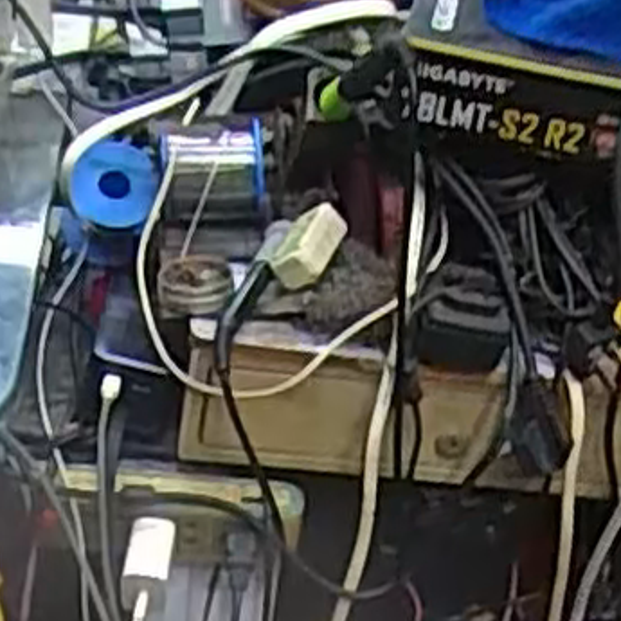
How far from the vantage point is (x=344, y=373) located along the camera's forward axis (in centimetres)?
75.2

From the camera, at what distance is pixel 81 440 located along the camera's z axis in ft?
2.653

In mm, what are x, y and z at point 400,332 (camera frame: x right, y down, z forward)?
(52, 13, 746)

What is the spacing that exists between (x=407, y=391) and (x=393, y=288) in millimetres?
65

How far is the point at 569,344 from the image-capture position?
758 mm

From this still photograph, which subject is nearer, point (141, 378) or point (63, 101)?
point (141, 378)

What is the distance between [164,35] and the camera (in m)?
0.921

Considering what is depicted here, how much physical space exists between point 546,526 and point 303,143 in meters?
0.297

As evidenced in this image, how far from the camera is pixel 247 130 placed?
83.2 centimetres

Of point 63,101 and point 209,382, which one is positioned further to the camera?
point 63,101

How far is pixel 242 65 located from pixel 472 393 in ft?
0.865

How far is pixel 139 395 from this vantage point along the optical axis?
2.560ft

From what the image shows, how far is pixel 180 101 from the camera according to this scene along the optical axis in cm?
82.8

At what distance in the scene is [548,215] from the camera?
78.5 centimetres

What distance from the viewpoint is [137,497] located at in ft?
2.582

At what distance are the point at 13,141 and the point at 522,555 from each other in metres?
0.447

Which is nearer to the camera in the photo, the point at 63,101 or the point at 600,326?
the point at 600,326

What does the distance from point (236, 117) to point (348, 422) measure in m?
0.216

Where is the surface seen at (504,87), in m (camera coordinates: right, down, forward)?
(0.108, -0.124, 0.720)

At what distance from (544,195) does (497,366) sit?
0.356 feet

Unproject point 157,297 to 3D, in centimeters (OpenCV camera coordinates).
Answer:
(-9.0, -0.7, 75.1)
